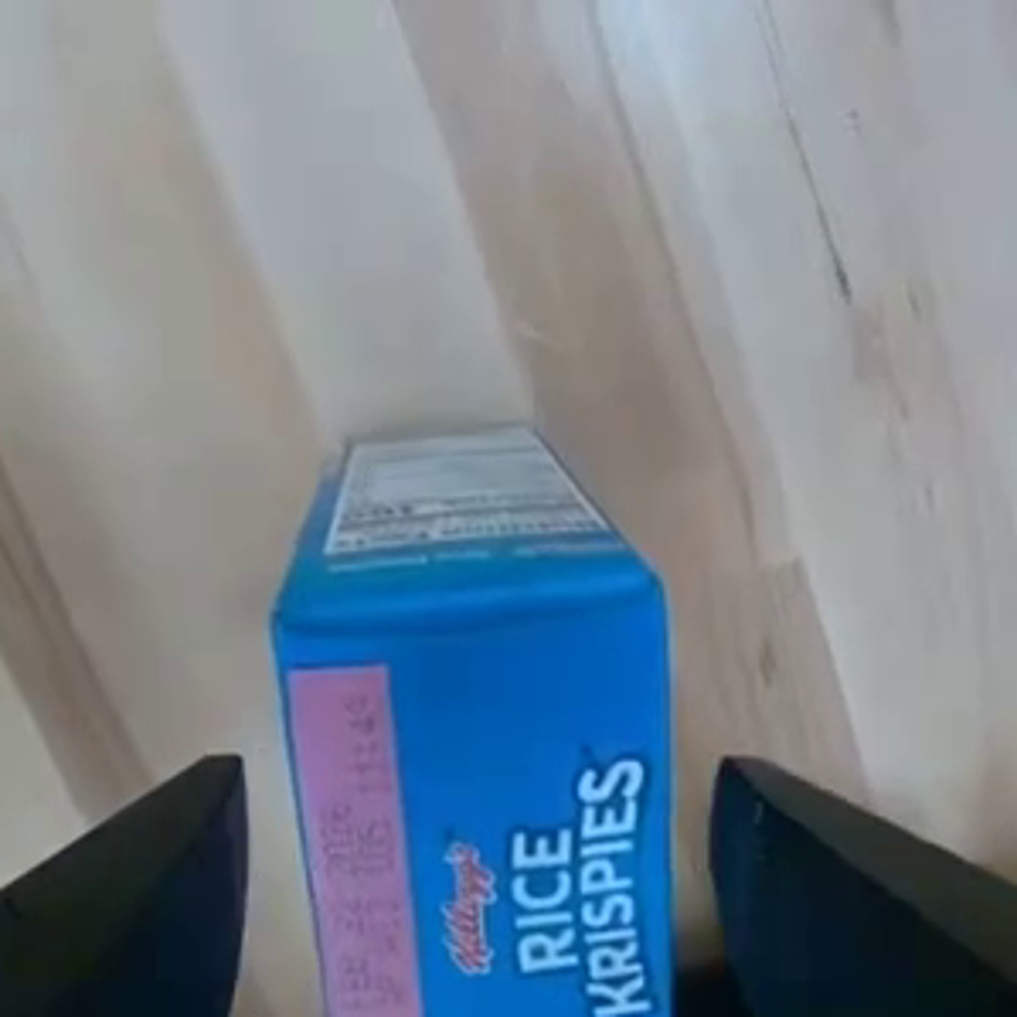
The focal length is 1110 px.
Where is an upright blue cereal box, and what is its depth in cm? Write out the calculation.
Pixel: (471, 818)
Opposite edges: (295, 795), (672, 764)
Size in the image = sqrt((672 - 295)^2 + (795 - 764)^2) = 378 px
Real size ≈ 4.2 cm
Depth = focal length * real size / size in the image = 1110 * 4.2 / 378 = 12.3 cm
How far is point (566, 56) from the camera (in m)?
0.213
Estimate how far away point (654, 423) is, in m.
0.233
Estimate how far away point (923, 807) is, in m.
0.257
